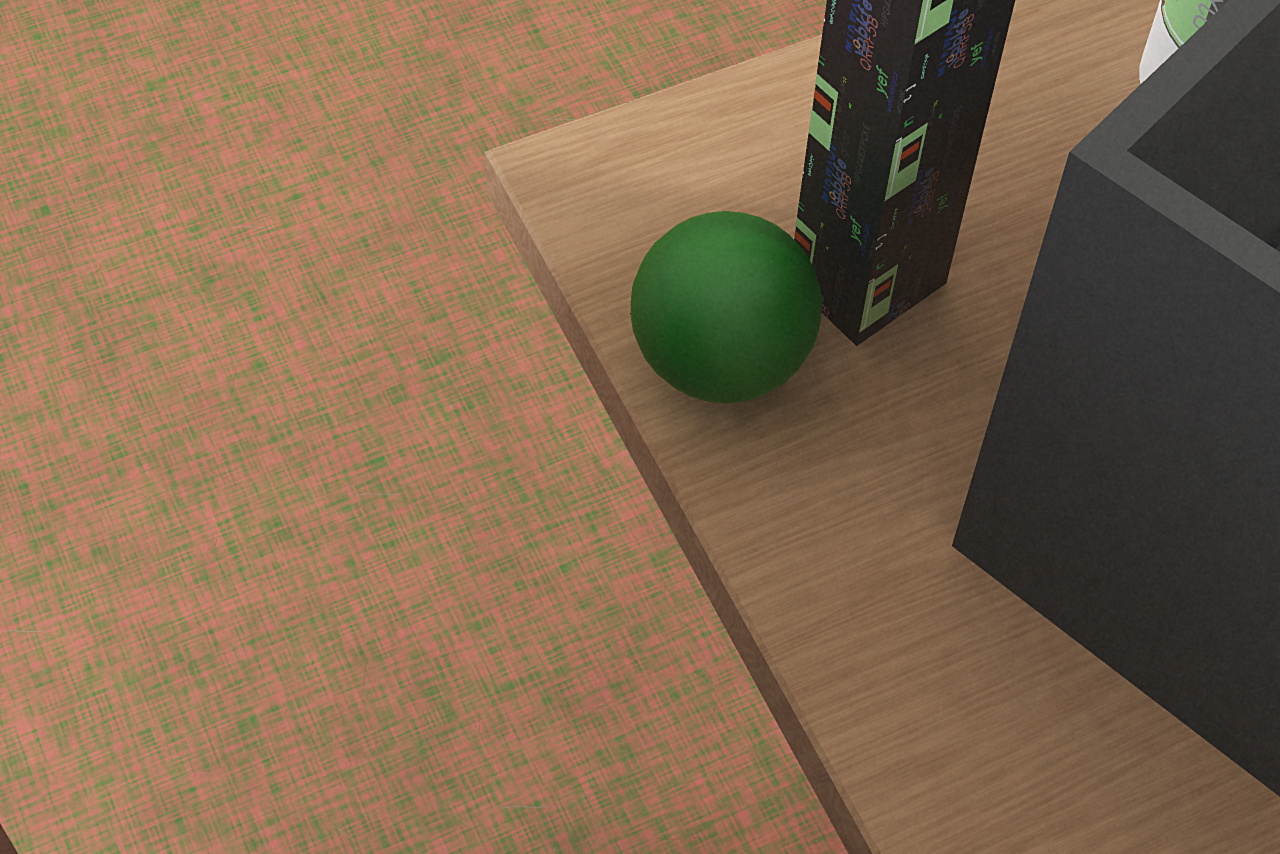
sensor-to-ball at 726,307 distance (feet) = 2.5
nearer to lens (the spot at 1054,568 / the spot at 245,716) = spot at 1054,568
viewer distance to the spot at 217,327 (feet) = 5.7
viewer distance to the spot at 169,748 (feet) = 5.0
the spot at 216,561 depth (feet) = 5.3
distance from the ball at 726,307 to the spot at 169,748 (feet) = 3.0
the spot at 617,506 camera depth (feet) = 5.4
